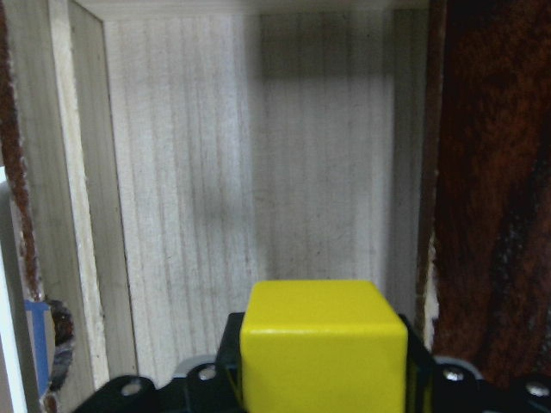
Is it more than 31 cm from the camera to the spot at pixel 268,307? no
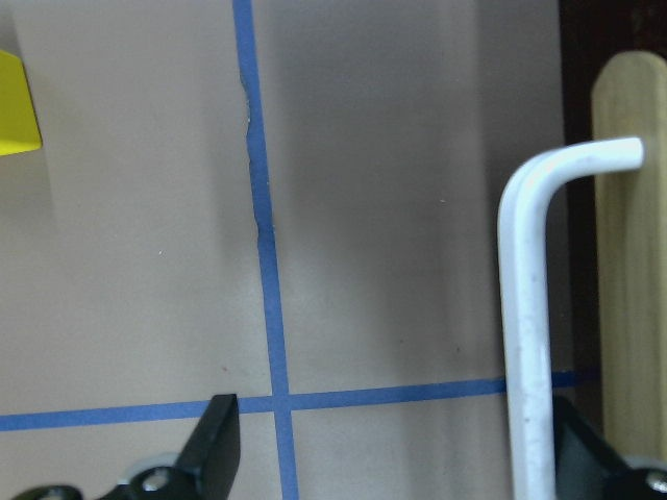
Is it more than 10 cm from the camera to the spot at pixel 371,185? yes
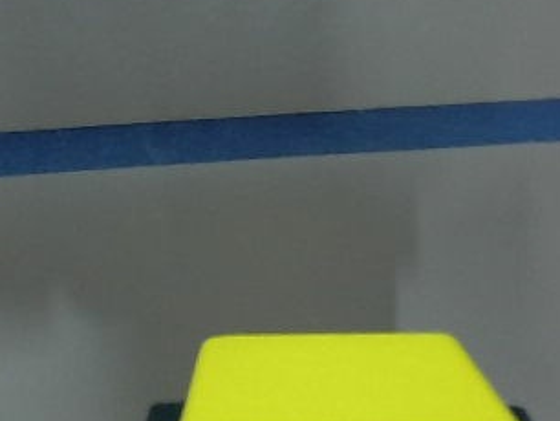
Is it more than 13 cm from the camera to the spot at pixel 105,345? yes
